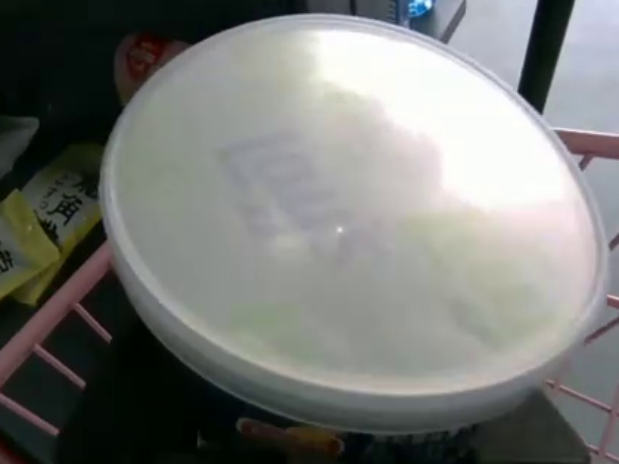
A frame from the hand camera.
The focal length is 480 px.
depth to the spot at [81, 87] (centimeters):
50.0
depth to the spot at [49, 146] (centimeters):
58.6
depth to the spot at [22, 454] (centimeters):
35.7
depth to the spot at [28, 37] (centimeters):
47.4
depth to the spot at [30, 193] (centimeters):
50.8
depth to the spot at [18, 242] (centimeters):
46.1
